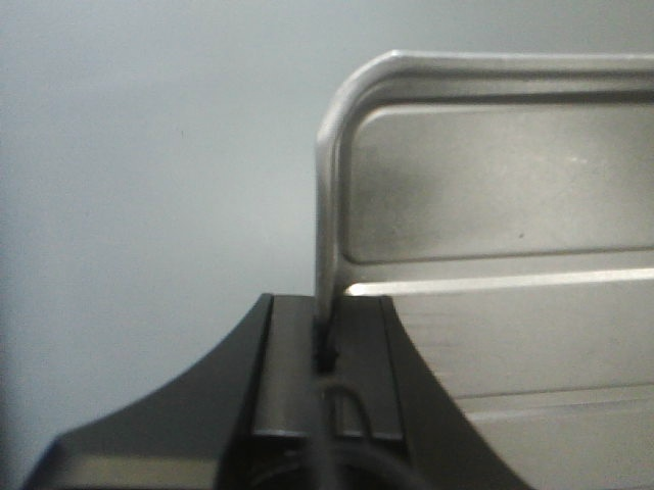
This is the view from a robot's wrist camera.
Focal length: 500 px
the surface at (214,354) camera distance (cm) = 9.2
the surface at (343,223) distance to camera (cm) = 12.8
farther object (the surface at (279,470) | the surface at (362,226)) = surface at (362,226)
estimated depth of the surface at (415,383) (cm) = 8.6
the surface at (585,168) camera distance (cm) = 13.8
